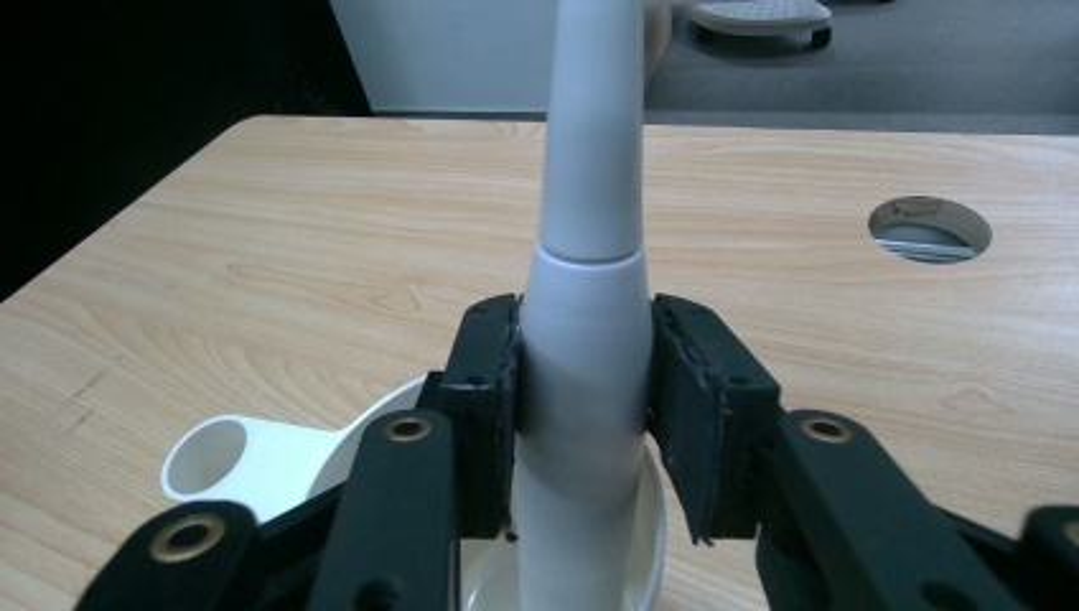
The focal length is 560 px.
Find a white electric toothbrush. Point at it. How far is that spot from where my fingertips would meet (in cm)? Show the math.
Where the fingertips would meet: at (582, 337), depth ≈ 11.2 cm
White electric toothbrush: at (586, 319), depth ≈ 8.6 cm
Forward = object depth − fingertip depth = 8.6 − 11.2 = -2.6 cm
Right of the fingertips ≈ -0.1 cm
Down from the fingertips ≈ -0.4 cm
Distance = √(forward² + right² + down²) = √((-2.6)² + (-0.1)² + (-0.4)²) = 2.6 cm
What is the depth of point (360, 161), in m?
0.42
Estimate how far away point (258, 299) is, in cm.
32.8
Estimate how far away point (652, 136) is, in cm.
36.5
